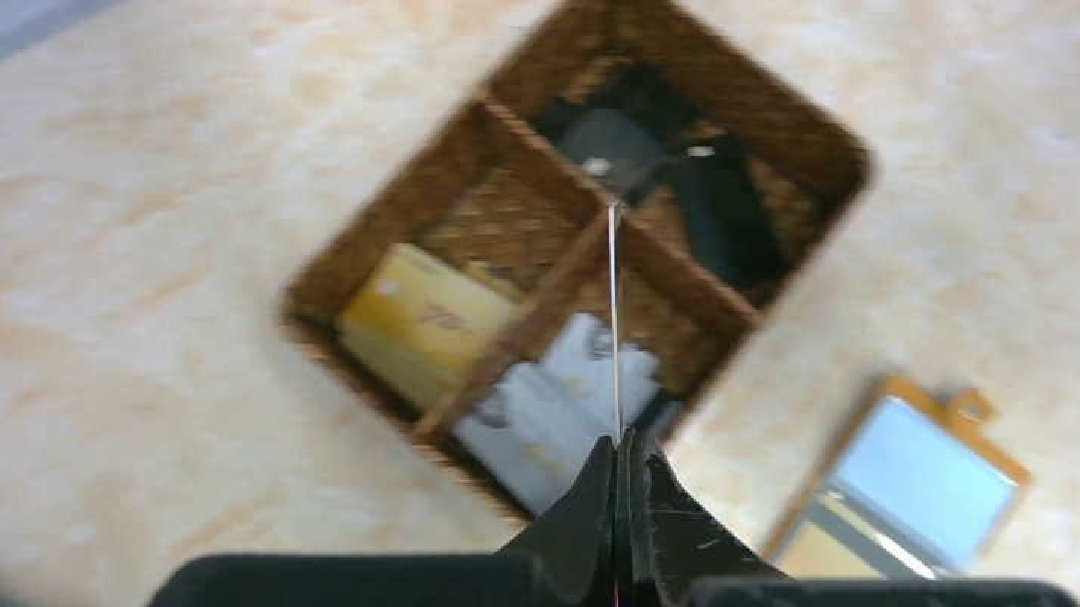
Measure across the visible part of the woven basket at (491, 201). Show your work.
Physical size ≈ 20.2 cm
Opposite edges: (444, 127), (721, 367)
Apparent size = √((721 - 444)² + (367 - 127)²) = 367 px
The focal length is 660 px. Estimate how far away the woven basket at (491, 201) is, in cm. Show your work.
Depth = focal length × physical size / apparent size = 660 × 20.2 / 367 = 36.3 cm
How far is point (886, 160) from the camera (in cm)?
42.4
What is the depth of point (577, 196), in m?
0.354
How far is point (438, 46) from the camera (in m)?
0.421
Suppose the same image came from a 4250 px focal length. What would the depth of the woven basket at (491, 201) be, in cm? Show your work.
Depth = focal length × physical size / apparent size = 4250 × 20.2 / 367 = 233.9 cm
